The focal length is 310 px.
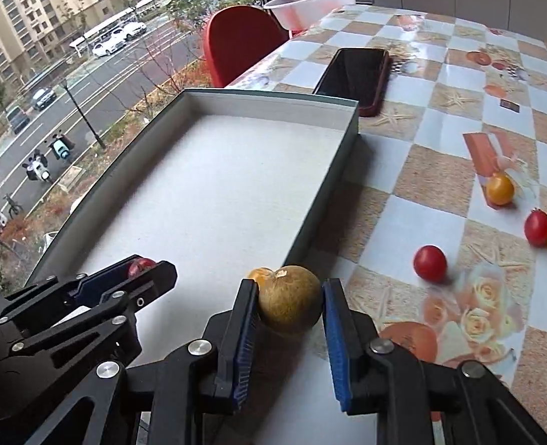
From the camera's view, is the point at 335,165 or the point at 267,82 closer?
the point at 335,165

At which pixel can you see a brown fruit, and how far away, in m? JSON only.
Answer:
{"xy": [290, 298], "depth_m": 0.110}

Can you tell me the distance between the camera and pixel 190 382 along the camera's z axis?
67 mm

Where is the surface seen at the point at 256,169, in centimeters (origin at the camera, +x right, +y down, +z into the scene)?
(-1.5, -4.7, 27.2)

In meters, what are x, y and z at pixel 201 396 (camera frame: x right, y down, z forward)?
(-0.018, 0.043, 0.067)

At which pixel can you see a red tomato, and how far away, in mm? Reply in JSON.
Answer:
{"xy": [430, 263], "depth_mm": 167}

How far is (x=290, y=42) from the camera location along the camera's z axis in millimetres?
447

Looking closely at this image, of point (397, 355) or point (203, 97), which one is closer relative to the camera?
point (397, 355)

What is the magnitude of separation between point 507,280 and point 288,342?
0.497 feet

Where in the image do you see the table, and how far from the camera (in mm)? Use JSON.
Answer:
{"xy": [422, 190], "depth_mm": 222}

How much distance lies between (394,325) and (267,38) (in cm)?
105.1

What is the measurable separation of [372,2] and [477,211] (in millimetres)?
1436

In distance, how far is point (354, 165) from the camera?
0.834 ft

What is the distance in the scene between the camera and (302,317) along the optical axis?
11.0 centimetres

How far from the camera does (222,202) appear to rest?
25.6 cm

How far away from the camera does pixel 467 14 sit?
1024mm

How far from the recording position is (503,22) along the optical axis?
3.041 feet

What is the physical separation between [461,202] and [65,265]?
1.172 ft

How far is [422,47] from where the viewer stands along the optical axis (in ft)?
1.22

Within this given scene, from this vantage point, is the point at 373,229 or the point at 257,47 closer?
the point at 373,229
